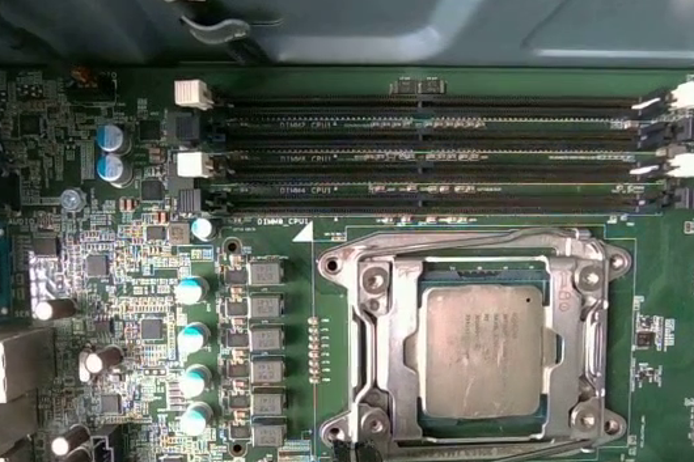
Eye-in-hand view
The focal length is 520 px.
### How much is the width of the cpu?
40 mm

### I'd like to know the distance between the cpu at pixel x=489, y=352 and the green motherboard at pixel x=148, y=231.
116 mm

